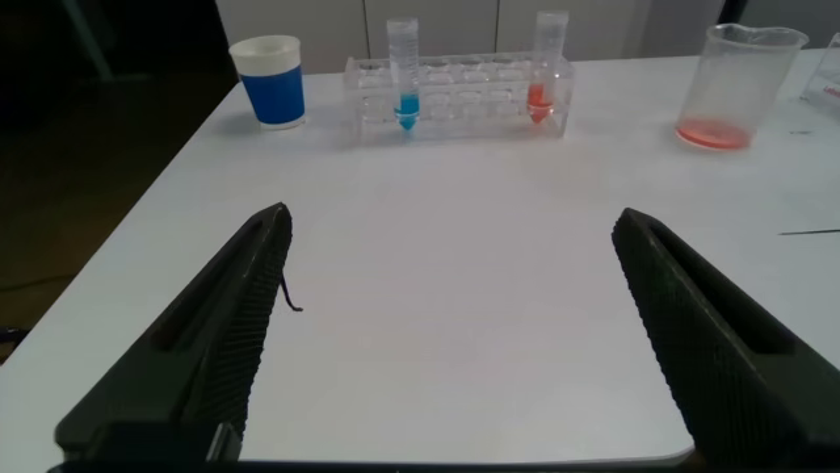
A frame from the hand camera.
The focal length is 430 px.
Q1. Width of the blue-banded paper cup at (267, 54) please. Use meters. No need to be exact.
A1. About 0.06 m

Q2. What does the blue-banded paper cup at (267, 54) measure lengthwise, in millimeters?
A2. About 104 mm

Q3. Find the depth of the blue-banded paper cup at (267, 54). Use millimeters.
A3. About 449 mm

